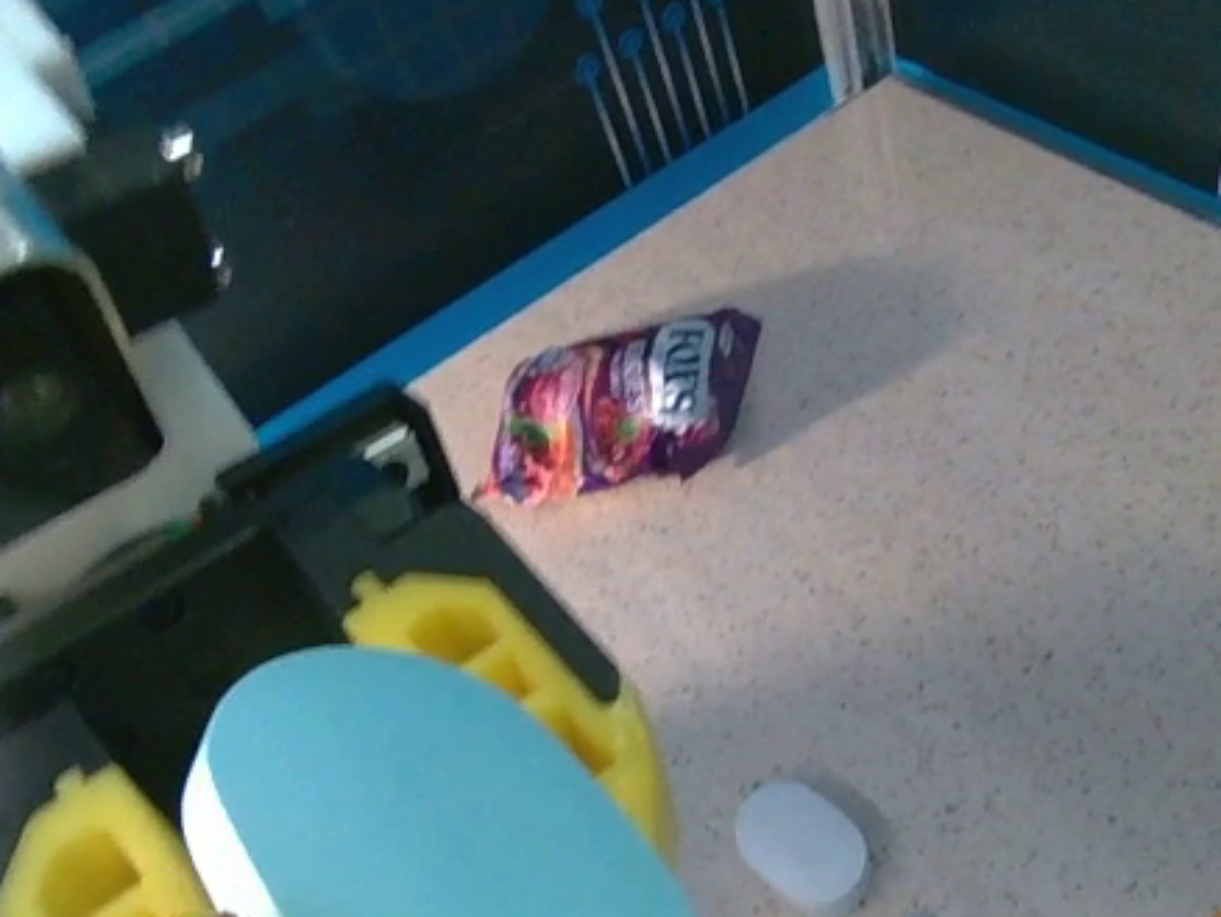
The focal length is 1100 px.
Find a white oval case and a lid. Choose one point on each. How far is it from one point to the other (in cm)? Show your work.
White oval case: at (801, 843), depth ≈ 43.7 cm
Lid: at (441, 890), depth ≈ 10.3 cm
Offset in the image plane ≈ 10.1 cm
Depth offset = 43.7 − 10.3 = 33.4 cm
Straight-line distance = √(offset in the image plane² + depth offset²) = √(10.1² + 33.4²) = 34.9 cm
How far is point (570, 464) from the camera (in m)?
0.60
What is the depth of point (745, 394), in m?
0.64
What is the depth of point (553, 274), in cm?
77.1
